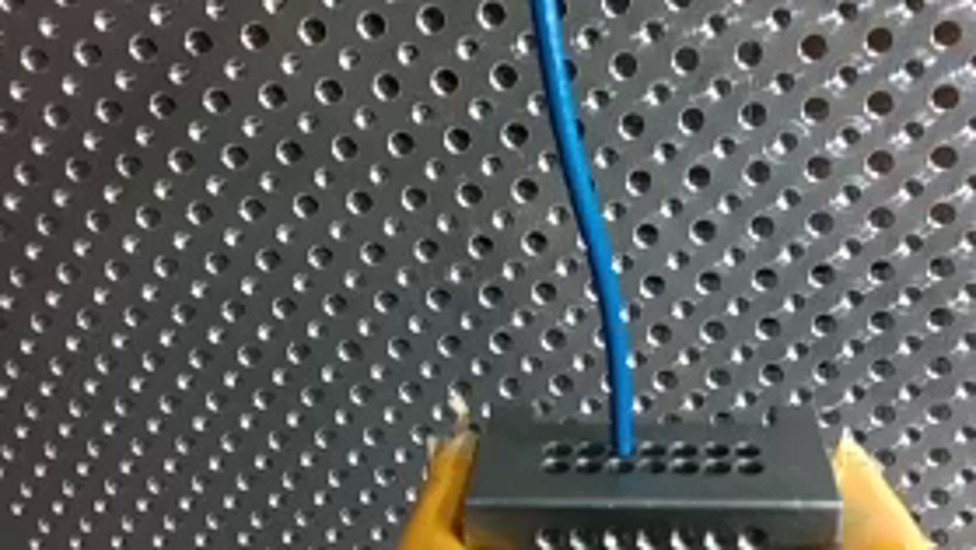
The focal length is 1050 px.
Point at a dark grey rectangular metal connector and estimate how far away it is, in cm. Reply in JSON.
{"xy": [697, 513], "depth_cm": 11.8}
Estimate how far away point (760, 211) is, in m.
0.36
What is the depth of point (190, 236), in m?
0.39
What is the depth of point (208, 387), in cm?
42.0
